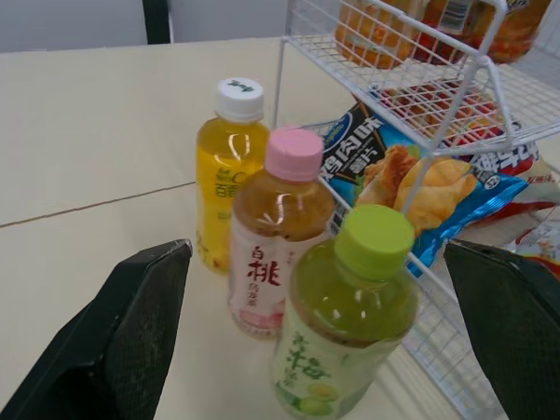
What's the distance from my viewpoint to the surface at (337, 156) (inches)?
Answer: I'd estimate 12.9 inches.
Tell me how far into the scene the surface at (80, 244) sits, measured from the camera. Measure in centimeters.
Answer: 31.6 centimeters or so.
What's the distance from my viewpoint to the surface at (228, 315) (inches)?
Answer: 11.1 inches from the camera.
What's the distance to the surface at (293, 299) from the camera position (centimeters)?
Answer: The surface at (293, 299) sits about 17.3 centimeters away.
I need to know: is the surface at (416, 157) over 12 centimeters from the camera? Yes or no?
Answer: Yes.
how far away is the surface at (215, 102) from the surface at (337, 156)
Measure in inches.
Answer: 5.3 inches or so.
